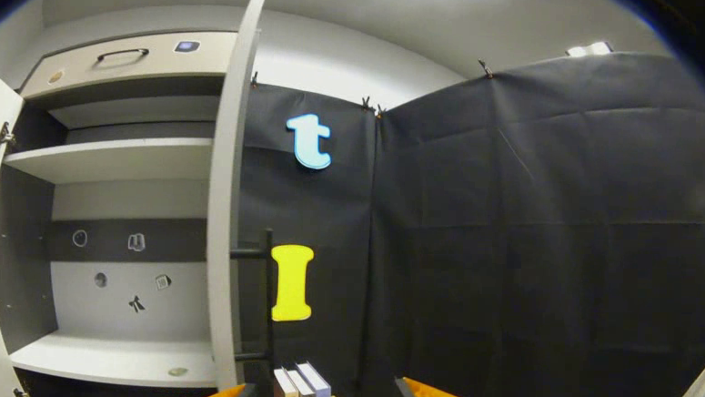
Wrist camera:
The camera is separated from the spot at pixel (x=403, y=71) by 66 inches.
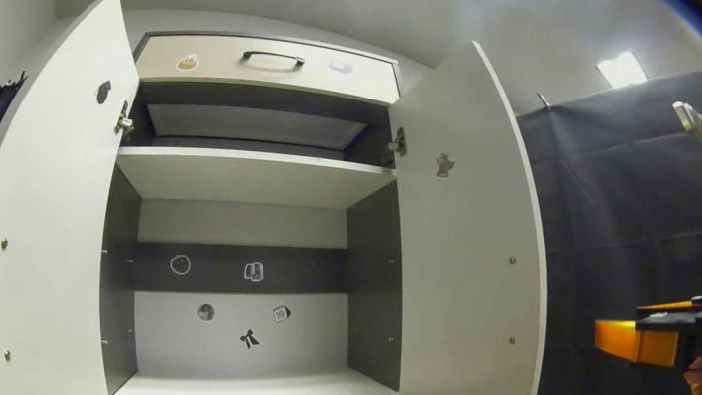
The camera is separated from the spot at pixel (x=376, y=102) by 24 inches.
